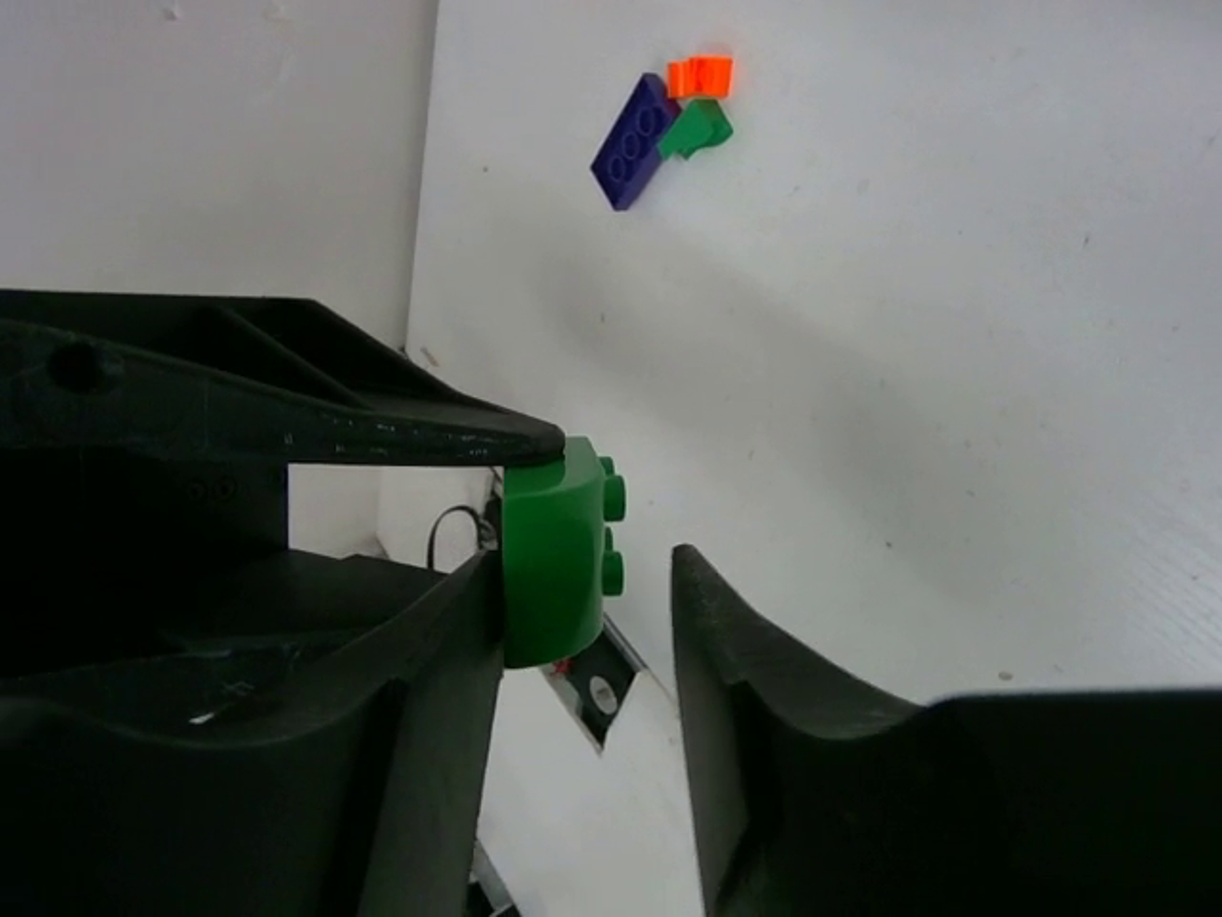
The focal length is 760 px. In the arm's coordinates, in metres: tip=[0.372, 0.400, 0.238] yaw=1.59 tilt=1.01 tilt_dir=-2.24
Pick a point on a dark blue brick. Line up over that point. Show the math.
Dark blue brick: pixel (625, 163)
Going straight down, the gripper lands at: (1037, 406)
Gap right in the picture ~ -0.213 m
Gap up in the picture ~ 0.096 m
Picture right, in the arm's axes = (cos(yaw), sin(yaw)) = (cos(1.59), sin(1.59)) = (-0.019, 1.000)
Picture up, in the arm's axes = (-sin(yaw), cos(yaw)) = (-1.000, -0.019)
Move = gap right * picture right + gap up * picture up = -0.213 * (-0.019, 1.000) + 0.096 * (-1.000, -0.019) = (-0.092, -0.215) m
Target = tip + move = (0.372, 0.400) + (-0.092, -0.215) = (0.280, 0.185) m
Distance to move = sqrt((-0.092)**2 + (-0.215)**2) = 0.234 m
Already lined up (within 0.02 m)? 0.234 >= 0.02, so no
